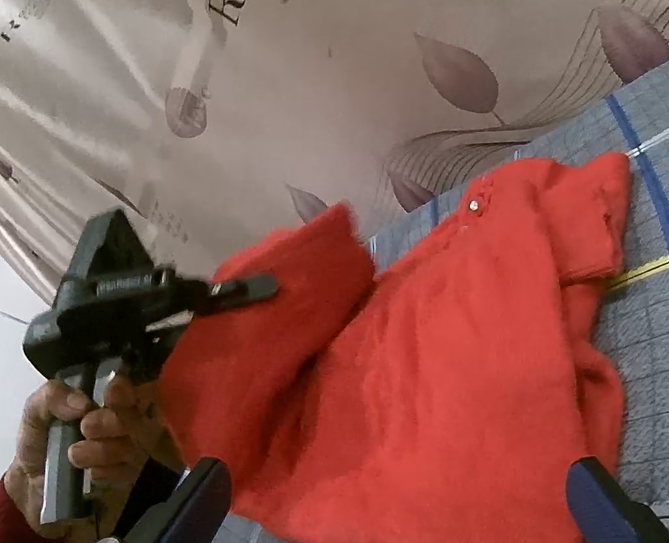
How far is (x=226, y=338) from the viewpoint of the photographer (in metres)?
0.238

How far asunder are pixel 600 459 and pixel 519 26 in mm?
305

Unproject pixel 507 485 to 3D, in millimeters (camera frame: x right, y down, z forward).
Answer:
(60, 74, 117)

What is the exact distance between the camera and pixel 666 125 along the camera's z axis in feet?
0.604

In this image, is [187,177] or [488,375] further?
[187,177]

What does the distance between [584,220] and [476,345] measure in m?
0.088

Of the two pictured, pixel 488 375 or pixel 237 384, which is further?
pixel 237 384

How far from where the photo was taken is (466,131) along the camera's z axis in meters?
0.351

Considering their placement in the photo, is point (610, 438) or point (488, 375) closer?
point (610, 438)

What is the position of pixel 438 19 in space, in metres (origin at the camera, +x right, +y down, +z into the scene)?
(0.072, -0.209, 0.274)

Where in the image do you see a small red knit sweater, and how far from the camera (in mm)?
[452,359], 184 mm

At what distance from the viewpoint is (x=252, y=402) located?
0.230 metres

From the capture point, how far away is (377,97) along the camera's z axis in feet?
1.182

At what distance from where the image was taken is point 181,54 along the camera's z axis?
41.8 centimetres

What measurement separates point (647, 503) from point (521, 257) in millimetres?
137

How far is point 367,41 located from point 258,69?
0.132 metres

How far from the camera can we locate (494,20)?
0.256 metres

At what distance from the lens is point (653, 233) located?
0.501ft
